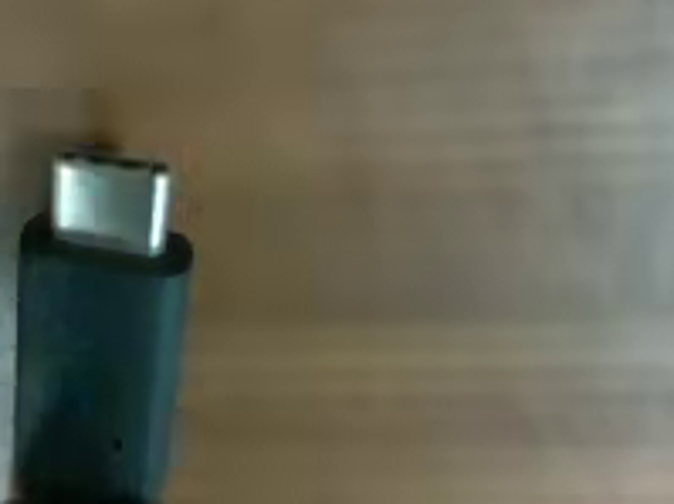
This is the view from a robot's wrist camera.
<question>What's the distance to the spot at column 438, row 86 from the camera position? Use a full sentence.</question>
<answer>The spot at column 438, row 86 is at a depth of 3.0 inches.</answer>
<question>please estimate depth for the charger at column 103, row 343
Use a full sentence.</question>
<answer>Along the camera's viewing axis, the charger at column 103, row 343 is 3.2 inches out.</answer>
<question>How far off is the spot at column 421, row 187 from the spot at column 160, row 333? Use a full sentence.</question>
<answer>The actual distance between the spot at column 160, row 333 and the spot at column 421, row 187 is close to 0.8 inches.</answer>
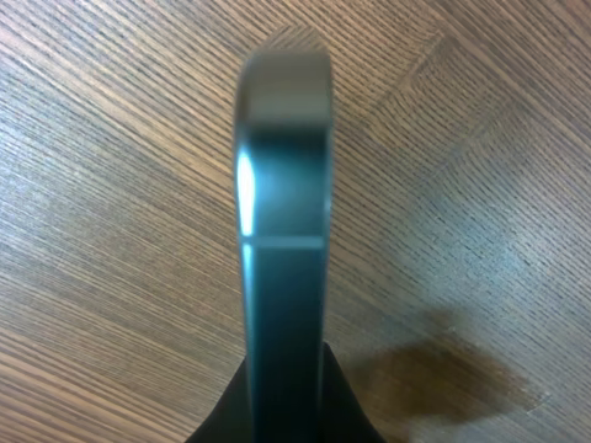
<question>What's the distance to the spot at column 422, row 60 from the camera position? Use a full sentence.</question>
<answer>The spot at column 422, row 60 is at a depth of 5.7 inches.</answer>
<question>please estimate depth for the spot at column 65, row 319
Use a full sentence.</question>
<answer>Along the camera's viewing axis, the spot at column 65, row 319 is 7.4 inches out.</answer>
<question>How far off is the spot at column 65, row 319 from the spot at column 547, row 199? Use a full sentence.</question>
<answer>The actual distance between the spot at column 547, row 199 and the spot at column 65, row 319 is close to 8.9 inches.</answer>
